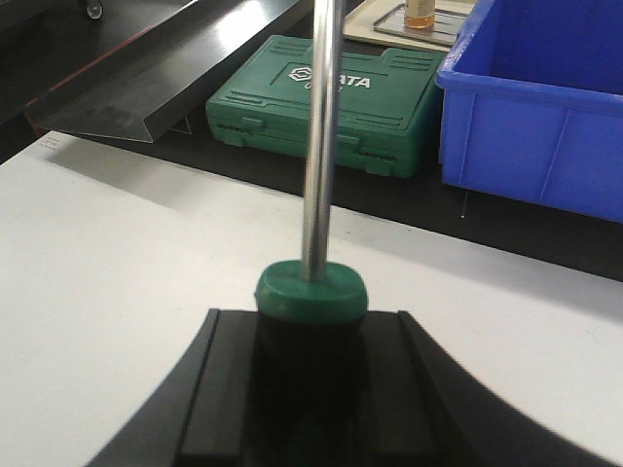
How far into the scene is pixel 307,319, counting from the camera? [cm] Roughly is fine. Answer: 10 cm.
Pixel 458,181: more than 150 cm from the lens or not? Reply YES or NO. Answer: NO.
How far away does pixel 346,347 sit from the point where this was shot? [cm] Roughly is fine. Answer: 10 cm.
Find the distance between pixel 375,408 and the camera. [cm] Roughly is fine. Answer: 8 cm.
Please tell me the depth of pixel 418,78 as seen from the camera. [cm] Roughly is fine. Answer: 75 cm.
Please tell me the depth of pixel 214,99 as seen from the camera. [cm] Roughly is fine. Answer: 76 cm.
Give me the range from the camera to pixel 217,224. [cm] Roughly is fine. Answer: 72 cm.
